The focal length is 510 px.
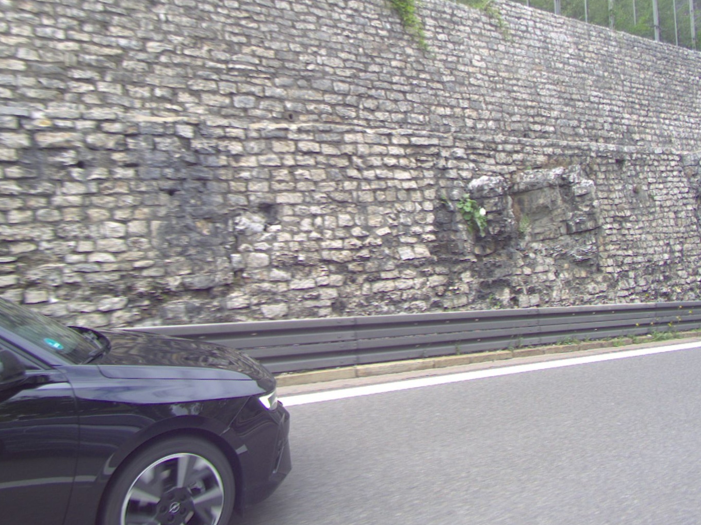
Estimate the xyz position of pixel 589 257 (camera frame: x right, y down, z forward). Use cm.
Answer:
(520, -10, 1165)

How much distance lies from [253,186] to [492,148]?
18.3ft

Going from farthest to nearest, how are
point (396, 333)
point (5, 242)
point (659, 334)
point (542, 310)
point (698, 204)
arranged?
point (698, 204)
point (659, 334)
point (542, 310)
point (396, 333)
point (5, 242)

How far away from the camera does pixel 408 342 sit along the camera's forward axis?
7669 mm

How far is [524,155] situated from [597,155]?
2918mm

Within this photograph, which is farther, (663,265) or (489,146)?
(663,265)

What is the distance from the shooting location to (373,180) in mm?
8406

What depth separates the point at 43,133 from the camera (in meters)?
5.60

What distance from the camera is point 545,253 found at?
10.9 metres

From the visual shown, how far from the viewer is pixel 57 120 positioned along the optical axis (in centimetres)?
576

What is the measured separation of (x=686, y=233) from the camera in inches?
574

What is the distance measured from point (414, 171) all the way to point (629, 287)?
6.64 meters

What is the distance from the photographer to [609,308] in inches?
426

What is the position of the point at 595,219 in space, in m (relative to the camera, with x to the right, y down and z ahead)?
(5.50, -0.94, 12.04)

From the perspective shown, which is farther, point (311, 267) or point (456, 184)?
point (456, 184)

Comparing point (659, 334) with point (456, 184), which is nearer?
point (456, 184)

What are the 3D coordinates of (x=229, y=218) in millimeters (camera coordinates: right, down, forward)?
(-1656, -585, 6805)

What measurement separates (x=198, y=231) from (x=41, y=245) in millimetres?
1844

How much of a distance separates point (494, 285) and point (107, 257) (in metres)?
6.84

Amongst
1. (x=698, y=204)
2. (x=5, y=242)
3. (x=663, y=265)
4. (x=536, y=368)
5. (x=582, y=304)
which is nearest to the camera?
(x=5, y=242)

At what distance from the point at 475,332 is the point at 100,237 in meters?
5.79

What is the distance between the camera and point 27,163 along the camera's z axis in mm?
5453

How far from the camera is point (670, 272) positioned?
1366cm
